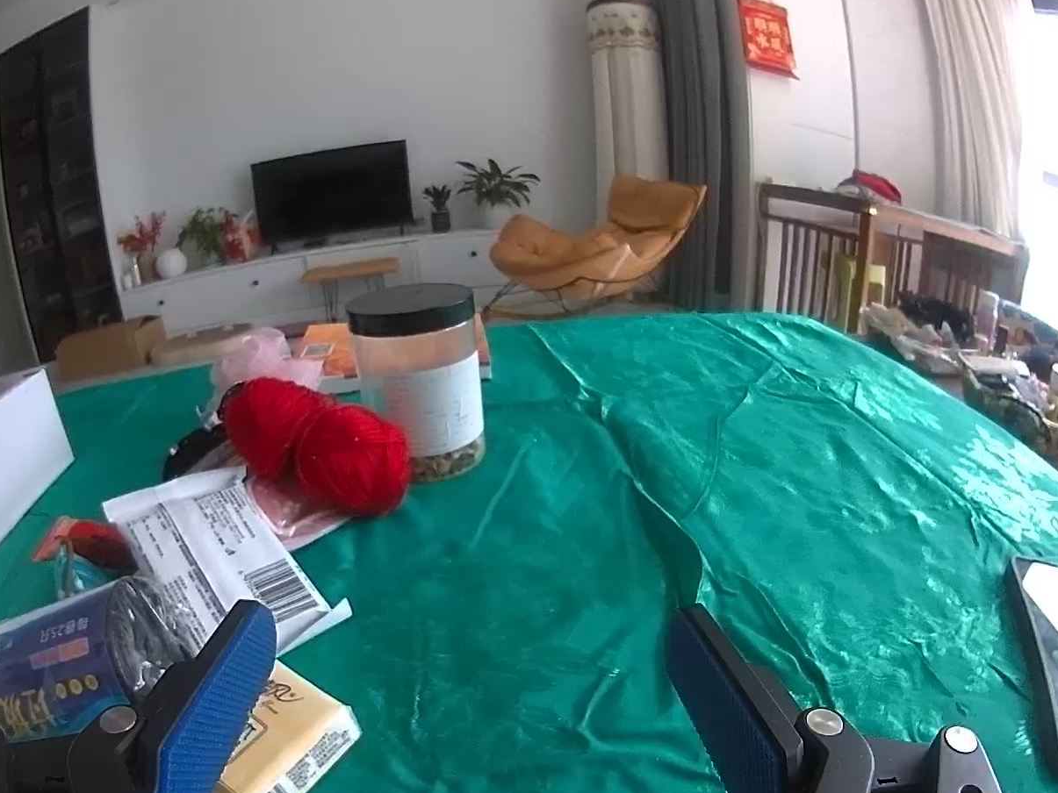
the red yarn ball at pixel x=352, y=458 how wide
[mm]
68 mm

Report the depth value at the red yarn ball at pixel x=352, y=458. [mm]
289 mm

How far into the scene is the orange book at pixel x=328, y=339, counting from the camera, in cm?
57.6 cm

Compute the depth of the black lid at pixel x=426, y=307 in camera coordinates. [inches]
12.0 in

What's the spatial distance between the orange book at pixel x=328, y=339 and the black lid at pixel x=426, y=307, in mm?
303 mm

